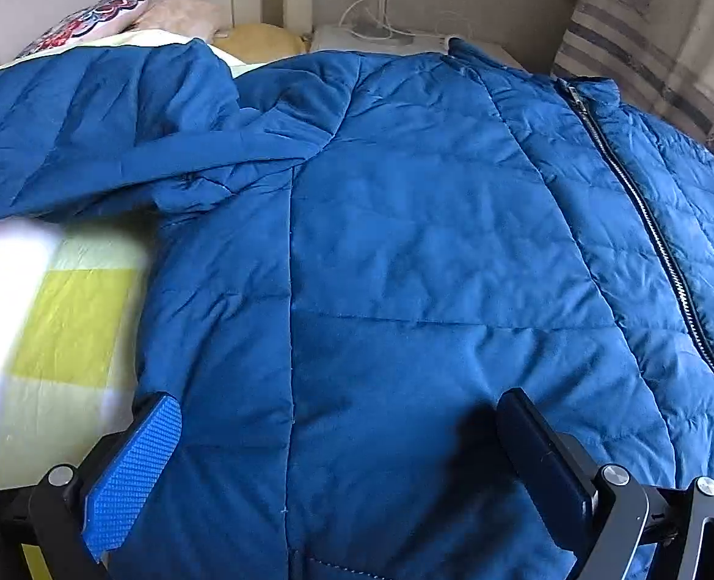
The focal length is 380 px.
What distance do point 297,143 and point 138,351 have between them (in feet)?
0.36

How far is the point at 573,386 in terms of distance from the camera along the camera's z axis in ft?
0.36

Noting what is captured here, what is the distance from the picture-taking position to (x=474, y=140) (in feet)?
0.63

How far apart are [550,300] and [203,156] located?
146 millimetres

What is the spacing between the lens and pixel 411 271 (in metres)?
0.13

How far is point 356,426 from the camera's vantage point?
96 millimetres

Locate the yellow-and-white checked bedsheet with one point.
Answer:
(1, 315)

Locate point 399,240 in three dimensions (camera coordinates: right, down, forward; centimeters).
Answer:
(1.6, -1.9, 14.1)

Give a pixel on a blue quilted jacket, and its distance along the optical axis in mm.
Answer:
(429, 224), 149 mm

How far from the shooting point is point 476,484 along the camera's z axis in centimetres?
9.0

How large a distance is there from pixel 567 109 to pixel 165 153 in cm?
27.9

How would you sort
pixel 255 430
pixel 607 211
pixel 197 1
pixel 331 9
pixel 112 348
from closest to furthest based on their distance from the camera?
pixel 255 430
pixel 112 348
pixel 607 211
pixel 197 1
pixel 331 9

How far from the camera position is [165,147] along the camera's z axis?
12.6 centimetres

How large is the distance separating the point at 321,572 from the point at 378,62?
0.914 feet

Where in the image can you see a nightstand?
(373, 40)

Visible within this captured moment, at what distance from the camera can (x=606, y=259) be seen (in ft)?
0.51

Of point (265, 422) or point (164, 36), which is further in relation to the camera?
point (164, 36)

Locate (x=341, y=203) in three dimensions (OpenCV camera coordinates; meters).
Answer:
(-0.006, -0.035, 0.148)

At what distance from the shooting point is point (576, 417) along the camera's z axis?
0.331 ft

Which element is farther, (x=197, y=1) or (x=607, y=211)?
(x=197, y=1)
